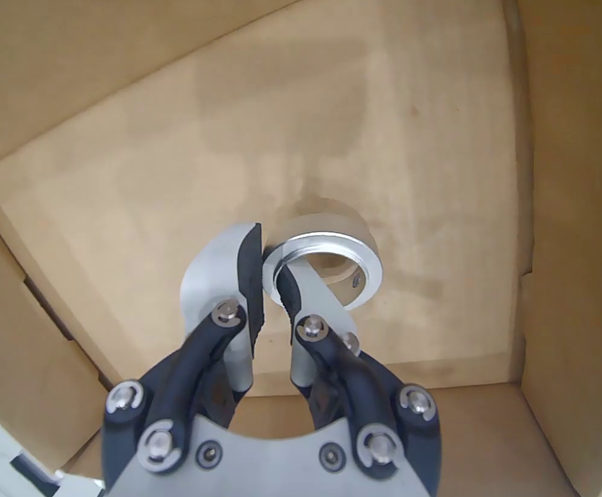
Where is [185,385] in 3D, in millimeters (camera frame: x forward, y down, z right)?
(67, 33, -28)

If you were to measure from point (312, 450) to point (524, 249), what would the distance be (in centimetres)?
12.5

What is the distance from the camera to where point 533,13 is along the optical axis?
8.8 centimetres

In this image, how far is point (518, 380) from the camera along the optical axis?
16.2 cm

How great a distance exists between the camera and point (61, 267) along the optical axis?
173 mm

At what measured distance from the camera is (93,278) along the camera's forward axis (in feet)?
0.570

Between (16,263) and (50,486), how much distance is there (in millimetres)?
644

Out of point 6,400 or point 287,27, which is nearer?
point 287,27

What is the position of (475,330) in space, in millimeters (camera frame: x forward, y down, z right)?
(153, 42, 89)

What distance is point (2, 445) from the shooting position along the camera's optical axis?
426mm

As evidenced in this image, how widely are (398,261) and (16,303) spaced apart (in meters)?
0.244

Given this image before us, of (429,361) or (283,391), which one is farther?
(283,391)

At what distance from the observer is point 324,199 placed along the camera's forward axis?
0.133 m

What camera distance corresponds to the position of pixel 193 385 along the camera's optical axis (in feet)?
0.224

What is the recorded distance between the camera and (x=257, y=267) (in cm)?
11.7

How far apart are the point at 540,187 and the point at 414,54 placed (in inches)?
2.66

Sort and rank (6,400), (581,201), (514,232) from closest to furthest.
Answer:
1. (581,201)
2. (514,232)
3. (6,400)

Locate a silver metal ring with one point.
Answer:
[328, 266]
